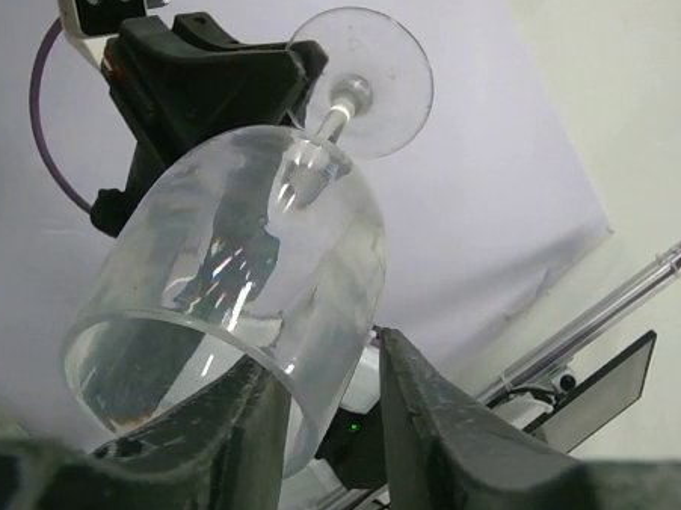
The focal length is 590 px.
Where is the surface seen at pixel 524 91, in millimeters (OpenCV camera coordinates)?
(274, -244, 881)

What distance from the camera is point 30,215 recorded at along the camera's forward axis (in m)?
0.741

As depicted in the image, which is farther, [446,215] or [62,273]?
[446,215]

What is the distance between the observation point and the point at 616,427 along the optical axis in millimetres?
1074

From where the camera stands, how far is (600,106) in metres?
0.945

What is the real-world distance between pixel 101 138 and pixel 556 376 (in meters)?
0.709

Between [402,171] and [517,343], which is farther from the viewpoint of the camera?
[517,343]

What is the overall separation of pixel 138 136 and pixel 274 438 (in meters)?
0.265

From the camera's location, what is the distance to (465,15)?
82.0 cm

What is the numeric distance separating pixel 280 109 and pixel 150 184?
0.112m

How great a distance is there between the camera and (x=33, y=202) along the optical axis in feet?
2.422

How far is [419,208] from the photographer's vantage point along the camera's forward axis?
0.882 metres

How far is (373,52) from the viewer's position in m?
0.254

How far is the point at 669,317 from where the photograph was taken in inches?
40.70

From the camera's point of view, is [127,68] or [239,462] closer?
[239,462]

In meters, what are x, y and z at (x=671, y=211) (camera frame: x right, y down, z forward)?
(0.582, -0.076, 1.035)

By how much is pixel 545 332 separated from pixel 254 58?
89.3cm

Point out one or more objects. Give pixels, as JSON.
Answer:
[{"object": "stem", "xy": [332, 127]}, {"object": "bowl wall", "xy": [245, 261]}]
